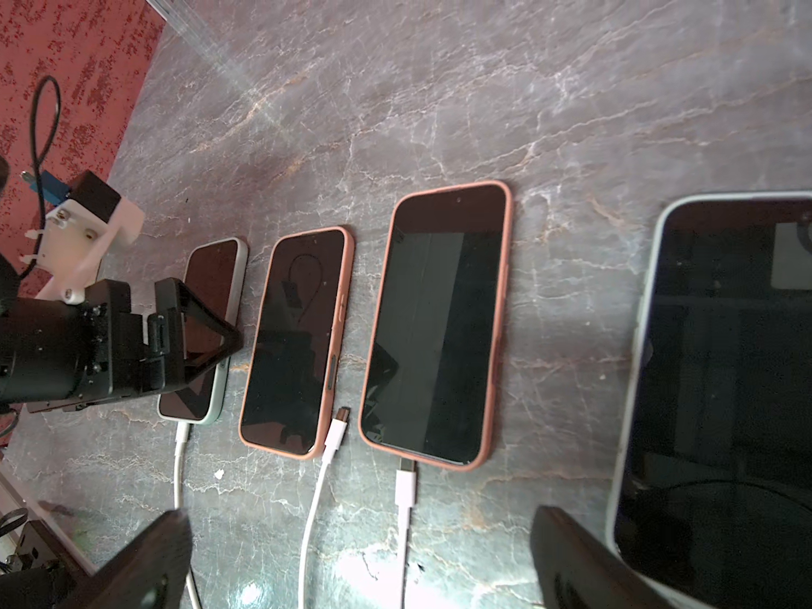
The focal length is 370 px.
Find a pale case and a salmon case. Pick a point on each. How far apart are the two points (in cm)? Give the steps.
Pale case: at (221, 380), depth ≈ 30.1 cm
Salmon case: at (297, 340), depth ≈ 26.5 cm
Difference across the image ≈ 7.5 cm
Depth difference = 30.1 − 26.5 = 3.6 cm
Distance = √(difference across the image² + depth difference²) = √(7.5² + 3.6²) = 8.3 cm
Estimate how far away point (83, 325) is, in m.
0.226
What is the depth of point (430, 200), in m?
0.234
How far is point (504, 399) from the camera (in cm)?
18.9
